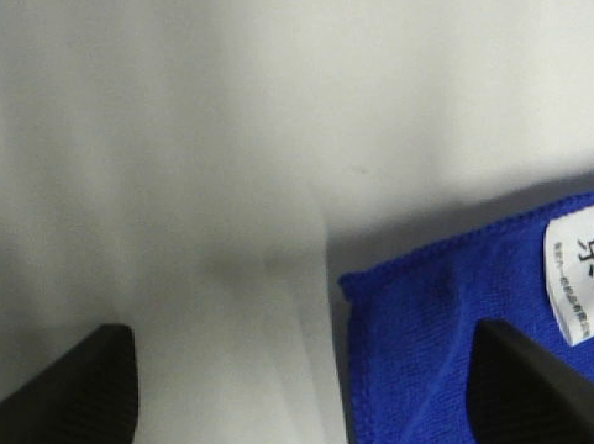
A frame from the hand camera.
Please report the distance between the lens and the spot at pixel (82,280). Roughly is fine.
Depth: 12 cm.
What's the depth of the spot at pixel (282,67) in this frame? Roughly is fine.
That's 12 cm.
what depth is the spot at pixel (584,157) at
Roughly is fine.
The camera is 15 cm from the spot at pixel (584,157).
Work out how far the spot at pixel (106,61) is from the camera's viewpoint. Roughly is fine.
11 cm.
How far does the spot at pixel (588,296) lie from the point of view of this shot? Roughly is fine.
About 15 cm from the camera.
